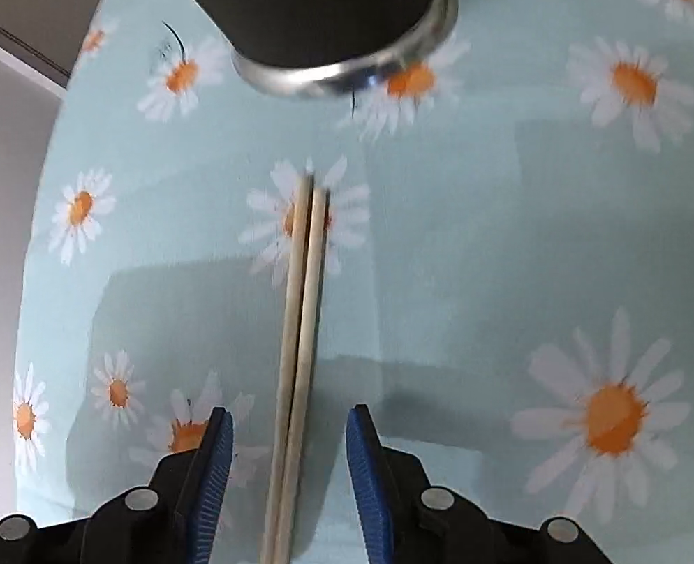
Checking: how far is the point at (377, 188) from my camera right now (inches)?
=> The camera is 6.3 inches from the point at (377, 188).
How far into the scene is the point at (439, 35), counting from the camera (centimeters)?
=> The camera is 16.9 centimeters from the point at (439, 35).
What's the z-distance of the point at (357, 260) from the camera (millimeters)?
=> It's roughly 156 millimeters from the lens.
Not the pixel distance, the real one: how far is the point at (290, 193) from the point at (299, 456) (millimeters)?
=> They're about 102 millimeters apart.
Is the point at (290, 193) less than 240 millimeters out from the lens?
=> Yes
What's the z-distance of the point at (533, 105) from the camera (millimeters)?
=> Estimated at 150 millimeters.
